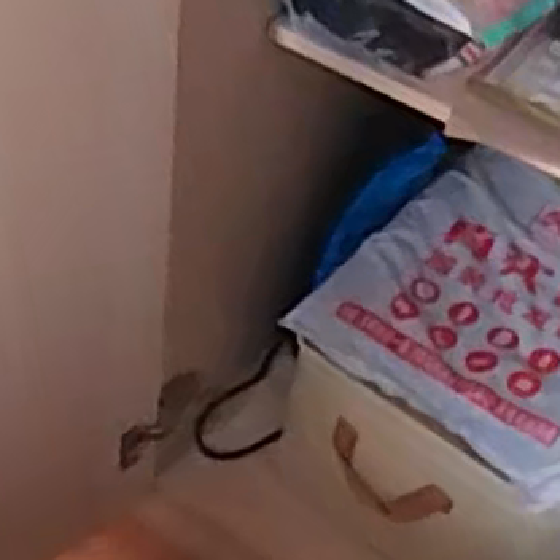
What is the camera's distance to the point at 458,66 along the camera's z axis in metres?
0.881

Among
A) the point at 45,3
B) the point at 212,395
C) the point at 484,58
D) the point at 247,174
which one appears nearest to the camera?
the point at 45,3

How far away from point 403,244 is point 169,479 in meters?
0.333

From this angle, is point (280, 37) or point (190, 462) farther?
point (190, 462)

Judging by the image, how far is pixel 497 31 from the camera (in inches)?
33.02

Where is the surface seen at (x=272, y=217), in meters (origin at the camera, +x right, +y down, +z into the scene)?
(-0.007, -0.062, 1.161)

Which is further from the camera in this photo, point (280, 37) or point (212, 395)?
point (212, 395)

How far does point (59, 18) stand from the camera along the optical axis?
731mm

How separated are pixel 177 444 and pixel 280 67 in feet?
1.322

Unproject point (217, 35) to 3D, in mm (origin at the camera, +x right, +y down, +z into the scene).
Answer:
(-53, -208, 992)

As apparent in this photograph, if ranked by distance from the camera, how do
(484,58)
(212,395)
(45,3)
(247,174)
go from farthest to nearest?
1. (212,395)
2. (247,174)
3. (484,58)
4. (45,3)

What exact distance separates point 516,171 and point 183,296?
35.4 centimetres

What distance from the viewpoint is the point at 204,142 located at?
1090mm

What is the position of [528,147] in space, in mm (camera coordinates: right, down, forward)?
(183, -98, 869)

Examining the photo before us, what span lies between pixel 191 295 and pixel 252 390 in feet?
0.400

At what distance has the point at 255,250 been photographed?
1186 millimetres

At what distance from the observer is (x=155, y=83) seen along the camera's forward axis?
80.2 cm

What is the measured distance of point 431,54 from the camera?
88.0cm

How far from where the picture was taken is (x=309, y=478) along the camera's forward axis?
116.2cm

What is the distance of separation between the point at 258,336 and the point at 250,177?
7.48 inches

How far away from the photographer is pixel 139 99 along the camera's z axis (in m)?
0.805

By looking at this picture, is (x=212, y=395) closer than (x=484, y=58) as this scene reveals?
No

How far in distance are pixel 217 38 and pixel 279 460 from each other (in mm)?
429
